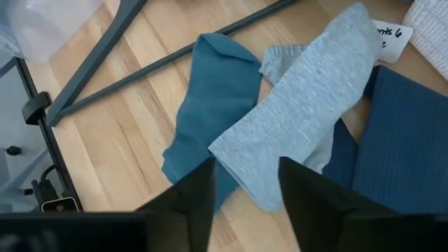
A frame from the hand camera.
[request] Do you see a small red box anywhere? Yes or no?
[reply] no
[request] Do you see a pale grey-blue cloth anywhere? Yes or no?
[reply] yes
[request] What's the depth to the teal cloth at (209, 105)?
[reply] 25.5 cm
